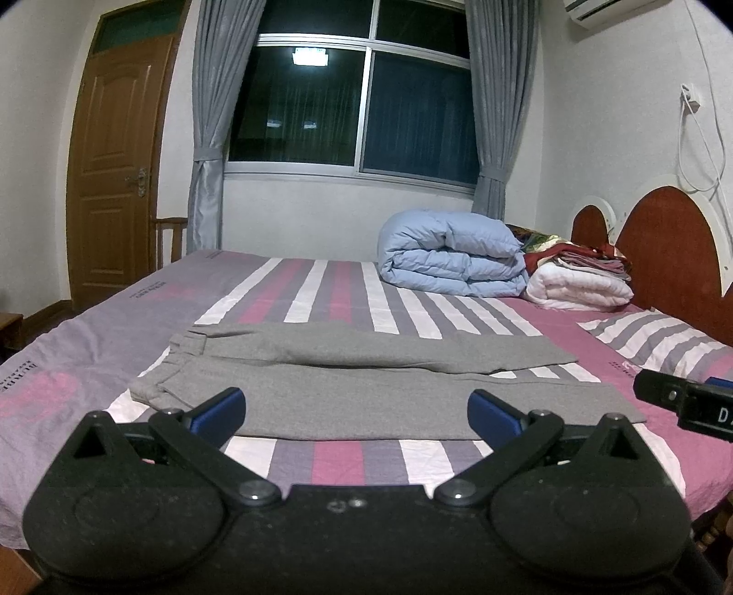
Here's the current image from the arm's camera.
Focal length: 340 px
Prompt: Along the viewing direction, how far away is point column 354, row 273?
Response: 124.9 cm

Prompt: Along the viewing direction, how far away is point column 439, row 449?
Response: 37.9 cm

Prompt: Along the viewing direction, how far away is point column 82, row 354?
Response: 46.8 cm

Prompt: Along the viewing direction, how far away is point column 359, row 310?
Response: 84.8 cm

